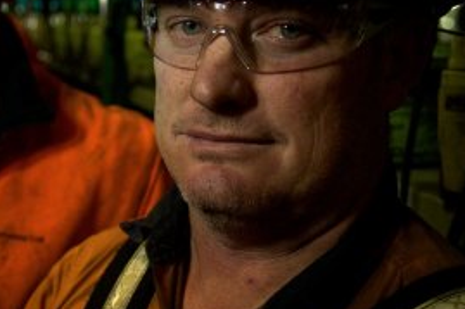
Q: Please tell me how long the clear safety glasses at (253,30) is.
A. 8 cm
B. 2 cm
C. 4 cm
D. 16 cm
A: D.
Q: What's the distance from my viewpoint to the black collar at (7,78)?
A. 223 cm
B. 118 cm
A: B.
